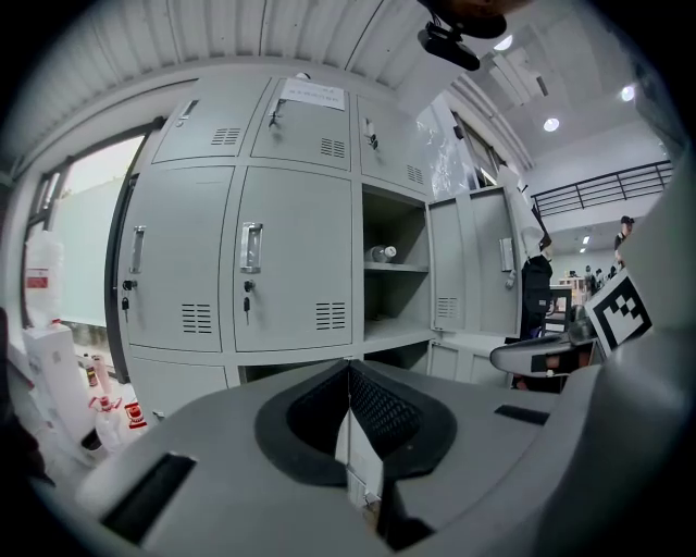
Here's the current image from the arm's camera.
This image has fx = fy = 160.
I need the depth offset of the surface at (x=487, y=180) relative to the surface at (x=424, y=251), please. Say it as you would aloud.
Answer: One thousand six hundred sixty-nine millimetres.
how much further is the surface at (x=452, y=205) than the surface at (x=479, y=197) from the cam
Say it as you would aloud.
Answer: Fifty-nine millimetres.
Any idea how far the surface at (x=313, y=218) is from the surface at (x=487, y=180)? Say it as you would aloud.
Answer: Three thousand seven hundred forty-four millimetres.
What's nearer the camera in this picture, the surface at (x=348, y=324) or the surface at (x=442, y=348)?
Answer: The surface at (x=348, y=324).
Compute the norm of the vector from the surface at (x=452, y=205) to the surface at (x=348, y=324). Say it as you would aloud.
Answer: Four hundred eighty millimetres.
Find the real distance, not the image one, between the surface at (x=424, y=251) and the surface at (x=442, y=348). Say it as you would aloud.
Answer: Three hundred forty-four millimetres.
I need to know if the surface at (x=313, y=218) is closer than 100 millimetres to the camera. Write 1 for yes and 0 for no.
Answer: 0
